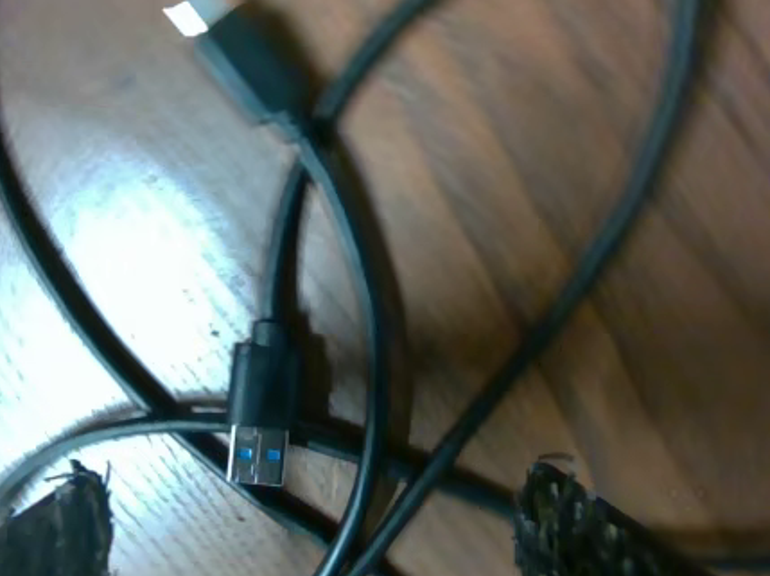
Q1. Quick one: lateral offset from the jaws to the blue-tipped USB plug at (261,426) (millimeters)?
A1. Left 9mm.

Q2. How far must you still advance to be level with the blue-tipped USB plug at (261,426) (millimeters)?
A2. 33mm.

